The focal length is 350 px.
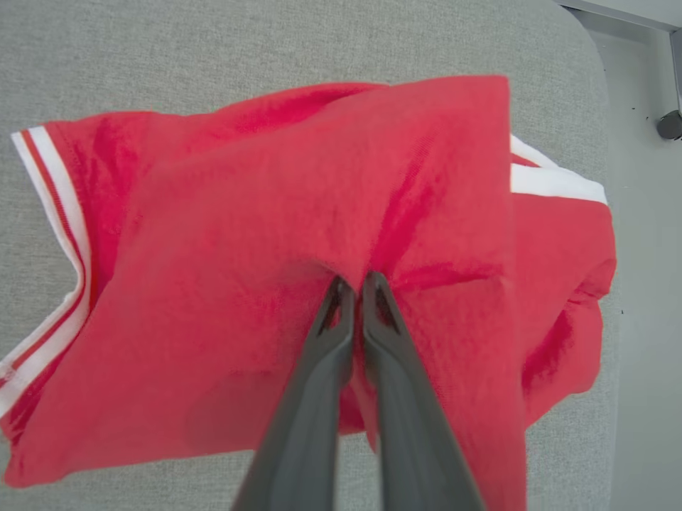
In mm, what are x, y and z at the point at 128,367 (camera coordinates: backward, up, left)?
(-149, -48, 91)

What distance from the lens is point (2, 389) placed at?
0.165 metres

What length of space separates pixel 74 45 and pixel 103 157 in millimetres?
76

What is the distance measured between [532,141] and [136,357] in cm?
26.5

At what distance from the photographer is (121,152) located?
0.172m

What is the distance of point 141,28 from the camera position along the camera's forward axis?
0.196 metres

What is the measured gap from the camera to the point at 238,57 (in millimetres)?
204

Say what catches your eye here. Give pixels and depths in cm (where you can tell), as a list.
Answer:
- caster wheel (673, 126): 68.0 cm
- cloth (244, 248)

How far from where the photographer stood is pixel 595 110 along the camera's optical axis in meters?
0.250

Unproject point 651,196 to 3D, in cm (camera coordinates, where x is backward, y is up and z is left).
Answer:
(-69.4, 12.0, -63.3)

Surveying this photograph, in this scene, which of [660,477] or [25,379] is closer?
[25,379]

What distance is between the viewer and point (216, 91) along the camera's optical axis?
20.0 cm

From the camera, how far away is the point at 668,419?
2.091 feet

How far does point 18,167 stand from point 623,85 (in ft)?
3.260

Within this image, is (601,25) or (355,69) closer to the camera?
(355,69)

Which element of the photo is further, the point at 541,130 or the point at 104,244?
the point at 541,130

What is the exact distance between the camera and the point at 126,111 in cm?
17.7

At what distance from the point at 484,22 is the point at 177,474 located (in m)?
0.345
